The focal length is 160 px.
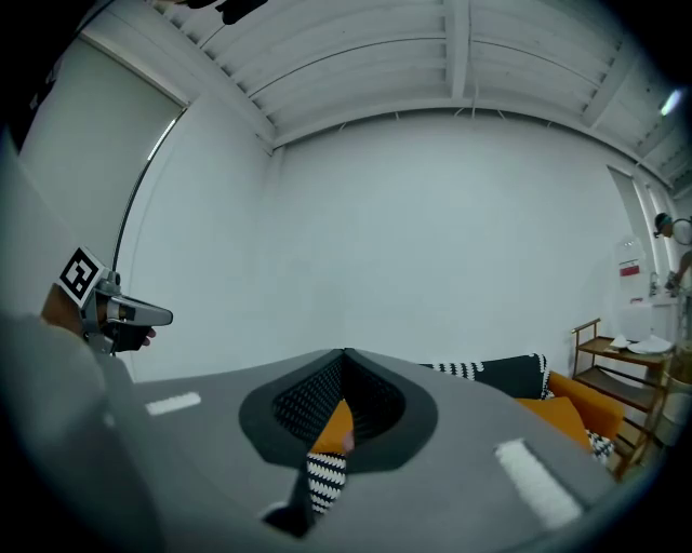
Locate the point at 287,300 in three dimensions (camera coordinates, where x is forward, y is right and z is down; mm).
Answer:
(1263, -473, 250)

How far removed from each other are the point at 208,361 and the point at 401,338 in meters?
1.38

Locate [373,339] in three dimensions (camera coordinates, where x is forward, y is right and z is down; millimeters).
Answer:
(1000, 176, 451)

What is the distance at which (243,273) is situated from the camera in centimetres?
129.5

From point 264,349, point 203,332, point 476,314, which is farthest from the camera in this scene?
point 264,349

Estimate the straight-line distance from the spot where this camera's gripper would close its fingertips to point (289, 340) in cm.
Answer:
128.4

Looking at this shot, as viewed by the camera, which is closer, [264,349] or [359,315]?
[359,315]

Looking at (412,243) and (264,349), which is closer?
(412,243)

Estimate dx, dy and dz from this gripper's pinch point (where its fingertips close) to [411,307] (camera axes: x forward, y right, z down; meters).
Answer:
(0.853, 0.409, 0.179)

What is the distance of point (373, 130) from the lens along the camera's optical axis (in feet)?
4.17

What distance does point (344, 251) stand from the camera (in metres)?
1.17

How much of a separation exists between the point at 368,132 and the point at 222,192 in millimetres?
1409

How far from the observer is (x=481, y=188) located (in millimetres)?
897

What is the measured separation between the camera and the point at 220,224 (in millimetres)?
1086

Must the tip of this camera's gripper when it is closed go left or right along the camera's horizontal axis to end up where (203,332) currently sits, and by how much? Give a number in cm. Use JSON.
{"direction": "left", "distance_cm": 100.8}

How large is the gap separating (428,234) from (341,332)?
0.87m

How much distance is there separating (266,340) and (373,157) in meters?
1.81

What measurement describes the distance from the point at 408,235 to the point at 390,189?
0.39 metres

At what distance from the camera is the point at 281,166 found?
1578 millimetres

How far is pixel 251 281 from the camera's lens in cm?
136.7

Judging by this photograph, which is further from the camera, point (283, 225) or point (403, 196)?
point (283, 225)

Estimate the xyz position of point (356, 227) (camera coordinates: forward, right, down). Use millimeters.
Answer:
(1167, 74, -307)

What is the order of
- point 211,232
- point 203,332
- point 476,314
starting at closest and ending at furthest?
point 476,314 → point 203,332 → point 211,232

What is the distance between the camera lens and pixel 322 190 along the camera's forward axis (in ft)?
4.34

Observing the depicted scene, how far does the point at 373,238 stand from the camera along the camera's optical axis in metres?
1.11

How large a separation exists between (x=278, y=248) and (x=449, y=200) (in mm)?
1393

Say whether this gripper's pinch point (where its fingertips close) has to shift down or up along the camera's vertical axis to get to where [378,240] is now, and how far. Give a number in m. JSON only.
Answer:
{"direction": "up", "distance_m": 0.253}
